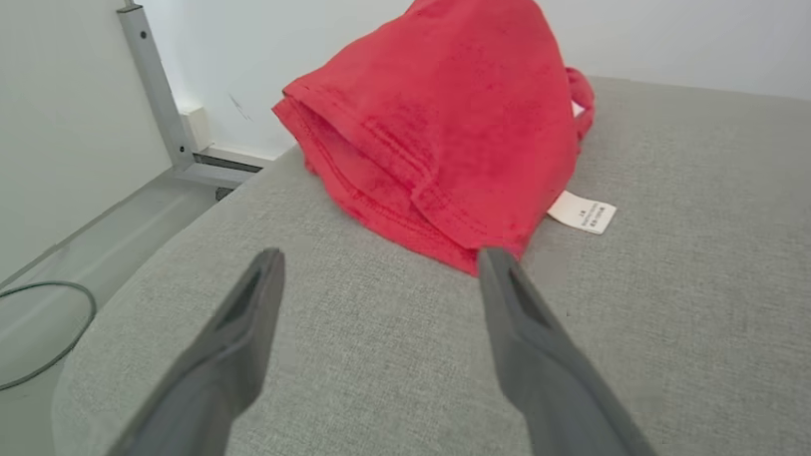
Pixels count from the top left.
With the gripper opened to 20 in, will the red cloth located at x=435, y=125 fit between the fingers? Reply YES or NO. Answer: YES
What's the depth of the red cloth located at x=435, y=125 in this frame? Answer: 11.2 in
